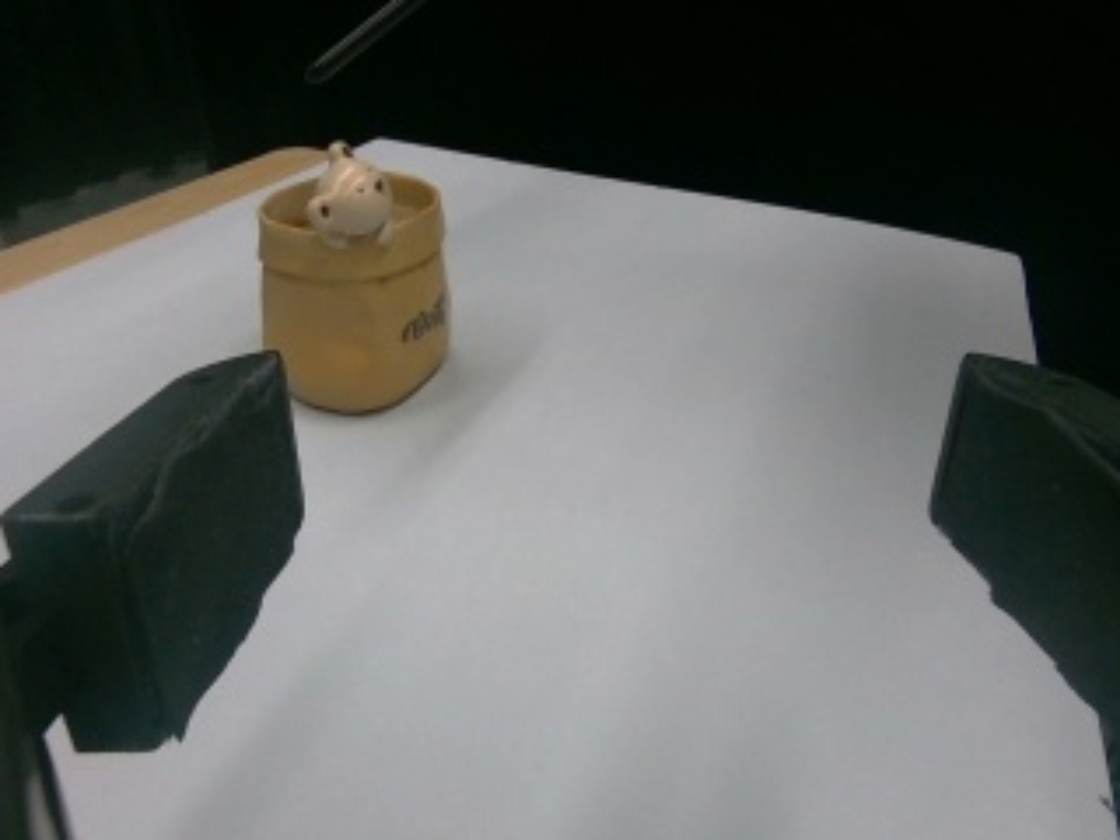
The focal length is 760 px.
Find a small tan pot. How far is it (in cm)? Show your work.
Pixel: (355, 299)
Opposite edges: (264, 301), (446, 287)
Apparent size = √((446 - 264)² + (301 - 287)²) = 183 px
Physical size ≈ 7.3 cm
Distance = focal length · physical size / apparent size = 760 · 7.3 / 183 = 30.3 cm
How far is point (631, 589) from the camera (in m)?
0.25
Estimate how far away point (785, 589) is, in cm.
25.2
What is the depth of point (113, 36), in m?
2.10
